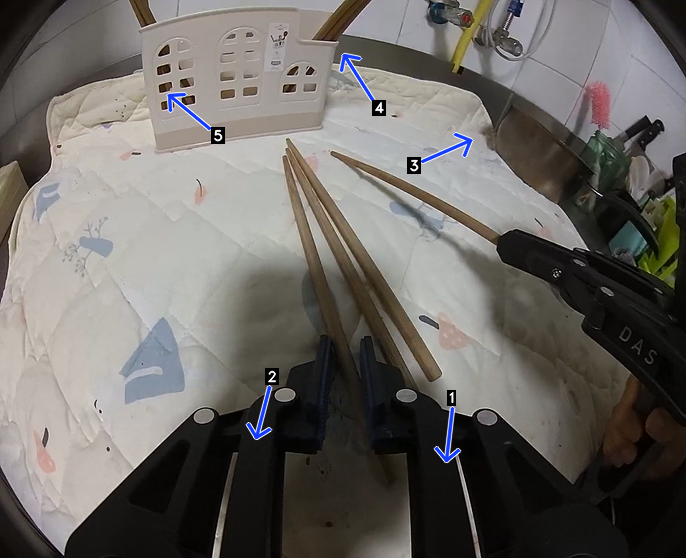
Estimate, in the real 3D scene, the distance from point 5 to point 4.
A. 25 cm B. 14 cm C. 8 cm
A

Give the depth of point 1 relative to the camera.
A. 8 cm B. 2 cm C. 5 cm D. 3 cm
C

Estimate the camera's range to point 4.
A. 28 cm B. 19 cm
A

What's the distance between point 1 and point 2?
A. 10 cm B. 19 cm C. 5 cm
C

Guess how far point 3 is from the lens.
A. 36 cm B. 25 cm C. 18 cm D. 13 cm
A

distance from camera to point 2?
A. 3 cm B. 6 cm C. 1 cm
B

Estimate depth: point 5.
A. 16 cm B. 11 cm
A

